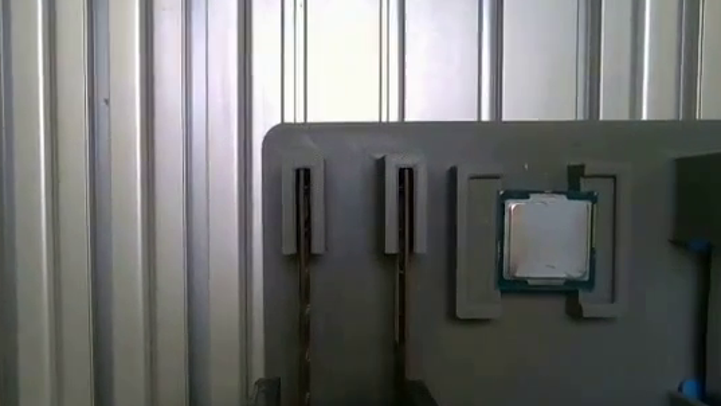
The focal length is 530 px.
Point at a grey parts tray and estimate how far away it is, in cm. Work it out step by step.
Location: (526, 366)
Edges: (265, 325), (704, 325)
Span in pixels = 704 − 265 = 439 px
Real span ≈ 17.3 cm
Distance from the camera = focal length × real span / span in pixels = 530 × 17.3 / 439 = 20.9 cm
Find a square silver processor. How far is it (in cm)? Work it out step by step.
Location: (548, 242)
Edges: (547, 192), (547, 282)
Span in pixels = 282 − 192 = 90 px
Real span ≈ 3.3 cm
Distance from the camera = focal length × real span / span in pixels = 530 × 3.3 / 90 = 19.4 cm
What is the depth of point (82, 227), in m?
0.216
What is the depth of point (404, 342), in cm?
20.4
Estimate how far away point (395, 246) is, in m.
0.188
